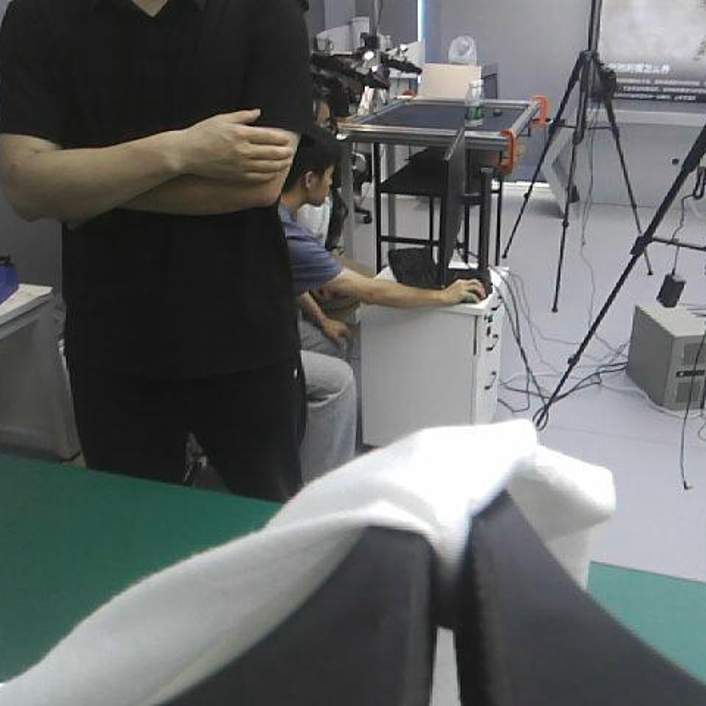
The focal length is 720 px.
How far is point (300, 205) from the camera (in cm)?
205.9
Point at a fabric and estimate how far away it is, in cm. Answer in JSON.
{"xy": [136, 422], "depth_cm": 127.3}
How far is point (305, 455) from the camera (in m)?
2.148
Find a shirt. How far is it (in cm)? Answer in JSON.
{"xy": [171, 294], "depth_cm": 114.1}
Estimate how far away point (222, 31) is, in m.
1.084
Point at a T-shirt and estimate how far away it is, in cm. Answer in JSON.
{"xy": [315, 265], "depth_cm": 198.2}
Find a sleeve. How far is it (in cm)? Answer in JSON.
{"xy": [280, 69], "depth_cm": 113.3}
